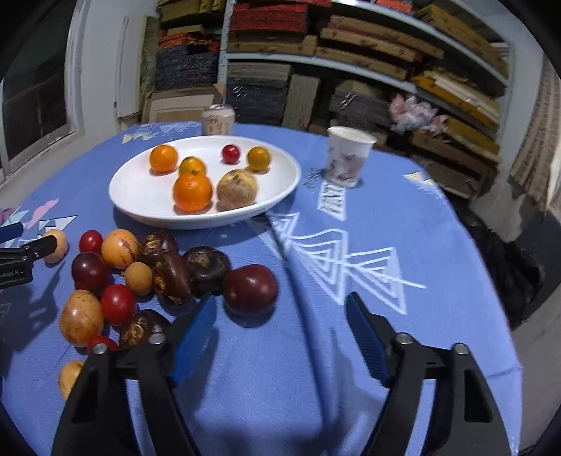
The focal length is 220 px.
In image terms, which way, left or right, should the gripper shift to go from the paper cup over to the maroon ball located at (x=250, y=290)?
[A] right
[B] left
[B]

Would the test x > width / 2 evaluate to true for the white plate located at (x=139, y=193)?
[A] yes
[B] no
[B]

Would it be false to say the maroon ball is to the left of the paper cup from the camera's view?
[A] no
[B] yes
[A]

Sweeping sideways from the photo's centre, which direction gets you to the edge without ever passing the white plate located at (x=139, y=193), right or left?
[A] left
[B] right
[B]

